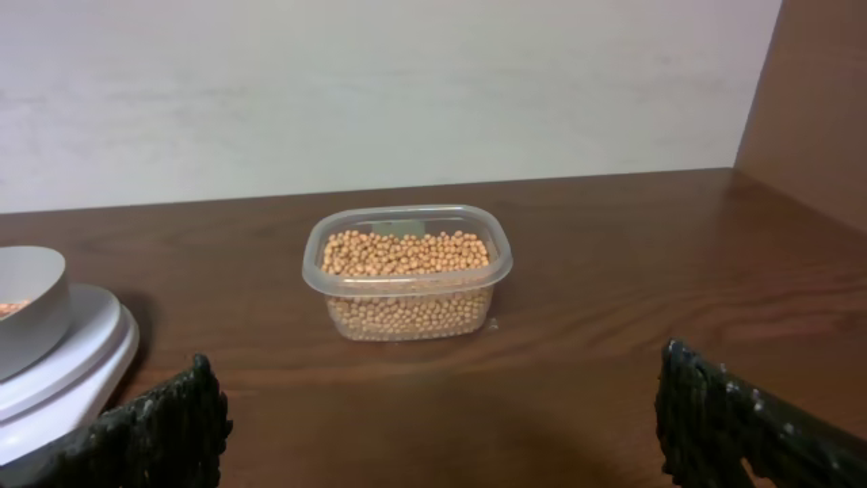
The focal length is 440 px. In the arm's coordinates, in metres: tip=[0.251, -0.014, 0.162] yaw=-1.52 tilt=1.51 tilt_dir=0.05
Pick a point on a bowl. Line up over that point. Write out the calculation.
Bowl: at (34, 327)
Where the gripper would land: below the image
Error right in the image ≈ -0.256 m
Error up in the image ≈ 0.153 m
Image right, in the arm's axes = (cos(yaw), sin(yaw)) = (cos(-1.52), sin(-1.52)) = (0.051, -0.999)
Image up, in the arm's axes = (-sin(yaw), cos(yaw)) = (0.999, 0.051)
Move = error right × image right + error up × image up = -0.256 × (0.051, -0.999) + 0.153 × (0.999, 0.051) = (0.140, 0.264) m
Target = tip + move = (0.251, -0.014) + (0.140, 0.264) = (0.391, 0.250) m
Distance to move = √(0.140² + 0.264²) = 0.299 m
Lined up before moving (within 0.02 m)? 0.299 ≥ 0.02, so no
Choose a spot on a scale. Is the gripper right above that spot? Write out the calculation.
Scale: at (56, 395)
Where the gripper would land: below the image
Error right in the image ≈ -0.246 m
Error up in the image ≈ 0.136 m
Image right, in the arm's axes = (cos(yaw), sin(yaw)) = (cos(-1.52), sin(-1.52)) = (0.051, -0.999)
Image up, in the arm's axes = (-sin(yaw), cos(yaw)) = (0.999, 0.051)
Move = error right × image right + error up × image up = -0.246 × (0.051, -0.999) + 0.136 × (0.999, 0.051) = (0.123, 0.253) m
Target = tip + move = (0.251, -0.014) + (0.123, 0.253) = (0.374, 0.239) m
Distance to move = √(0.123² + 0.253²) = 0.281 m
Lined up (within 0.02 m)? 0.281 ≥ 0.02, so no
